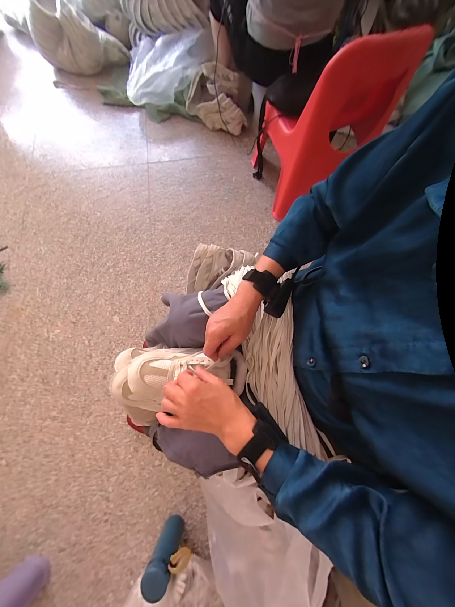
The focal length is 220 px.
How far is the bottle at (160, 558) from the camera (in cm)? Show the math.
Edge pixels: (177, 514), (147, 602)
Physical size ≈ 26.6 cm
Size in pixels = sqrt((177 - 147)^2 + (602 - 514)^2) = 93 px
Depth = focal length * physical size / size in pixels = 220 * 26.6 / 93 = 62.9 cm
